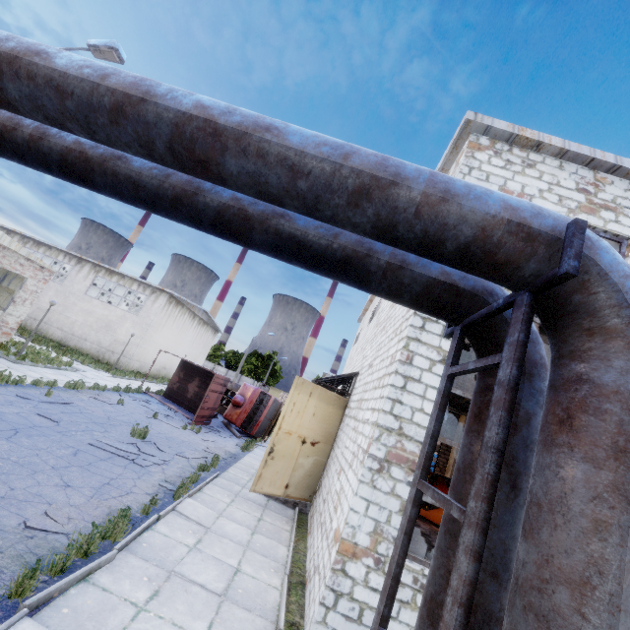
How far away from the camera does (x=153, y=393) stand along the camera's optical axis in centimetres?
2234

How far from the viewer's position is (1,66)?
7.74ft

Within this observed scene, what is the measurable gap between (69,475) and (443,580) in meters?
8.46

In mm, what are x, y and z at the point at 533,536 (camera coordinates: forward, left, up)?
(1747, -1209, -1231)

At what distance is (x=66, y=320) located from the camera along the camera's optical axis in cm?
2817

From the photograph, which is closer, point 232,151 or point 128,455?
point 232,151

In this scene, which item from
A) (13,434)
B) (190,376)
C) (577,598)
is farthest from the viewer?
(190,376)

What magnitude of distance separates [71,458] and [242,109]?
9.82 metres

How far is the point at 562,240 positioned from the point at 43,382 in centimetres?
1766

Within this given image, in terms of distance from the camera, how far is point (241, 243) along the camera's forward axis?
3.38 metres

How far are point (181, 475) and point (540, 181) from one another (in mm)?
12599

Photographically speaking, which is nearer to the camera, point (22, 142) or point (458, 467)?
point (458, 467)

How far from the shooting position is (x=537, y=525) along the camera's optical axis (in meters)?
1.75

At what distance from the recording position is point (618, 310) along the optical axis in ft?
6.08

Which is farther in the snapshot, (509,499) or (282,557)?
(282,557)

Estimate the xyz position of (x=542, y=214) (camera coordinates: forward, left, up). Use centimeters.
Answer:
(201, -145, 64)

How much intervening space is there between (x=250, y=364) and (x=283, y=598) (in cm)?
5875

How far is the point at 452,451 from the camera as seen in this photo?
22.5 meters

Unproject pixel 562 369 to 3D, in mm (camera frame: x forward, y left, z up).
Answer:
(2002, -1573, -347)

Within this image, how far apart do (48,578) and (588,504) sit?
649cm

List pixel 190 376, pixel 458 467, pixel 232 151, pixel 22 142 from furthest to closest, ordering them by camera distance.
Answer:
pixel 190 376
pixel 22 142
pixel 458 467
pixel 232 151

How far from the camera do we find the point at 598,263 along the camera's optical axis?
1.91m

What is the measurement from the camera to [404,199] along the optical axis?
2.06m
